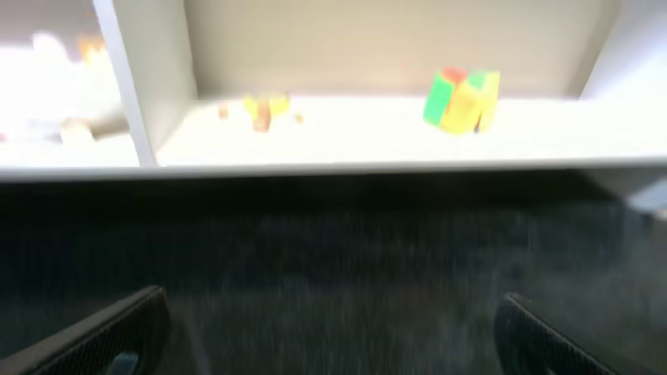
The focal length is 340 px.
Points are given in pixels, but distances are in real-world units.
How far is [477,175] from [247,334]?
1.223ft

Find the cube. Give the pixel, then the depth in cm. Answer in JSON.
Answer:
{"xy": [462, 101], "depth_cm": 34.1}

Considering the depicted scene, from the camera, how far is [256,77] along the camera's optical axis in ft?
1.549

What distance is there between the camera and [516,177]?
48.1 cm

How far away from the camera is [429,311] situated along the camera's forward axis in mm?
276

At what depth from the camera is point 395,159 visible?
310 millimetres

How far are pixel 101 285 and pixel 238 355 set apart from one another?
14.5cm

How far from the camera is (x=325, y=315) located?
0.892ft

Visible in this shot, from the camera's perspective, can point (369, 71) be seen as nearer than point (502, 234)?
No

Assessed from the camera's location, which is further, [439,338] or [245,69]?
[245,69]

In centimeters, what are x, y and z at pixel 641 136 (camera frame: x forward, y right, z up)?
(39.6, 36.2, 6.3)

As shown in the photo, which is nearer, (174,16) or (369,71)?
(174,16)

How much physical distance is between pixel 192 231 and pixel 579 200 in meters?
0.471

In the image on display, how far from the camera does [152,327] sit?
88mm

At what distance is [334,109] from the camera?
0.414 meters

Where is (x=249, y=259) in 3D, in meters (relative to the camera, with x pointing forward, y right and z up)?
(0.322, -0.078, -0.065)

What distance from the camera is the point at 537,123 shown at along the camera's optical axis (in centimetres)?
40.8
